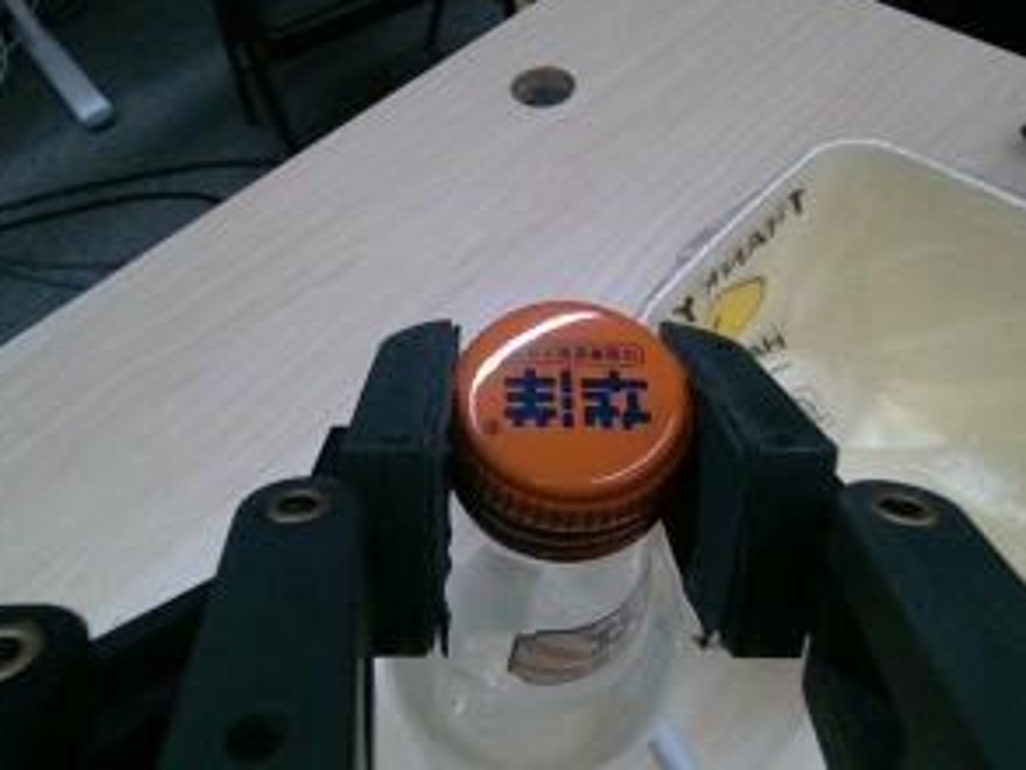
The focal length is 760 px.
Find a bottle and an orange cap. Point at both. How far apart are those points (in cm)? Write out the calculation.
Bottle: pixel (541, 533), depth ≈ 8.6 cm
Orange cap: pixel (572, 390), depth ≈ 9.0 cm
Offset in the image plane ≈ 1.7 cm
Depth offset = 9.0 − 8.6 = 0.4 cm
Total distance = √(offset in the image plane² + depth offset²) = √(1.7² + 0.4²) = 1.7 cm
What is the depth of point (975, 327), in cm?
33.1
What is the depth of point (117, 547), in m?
0.39
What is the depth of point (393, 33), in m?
1.68
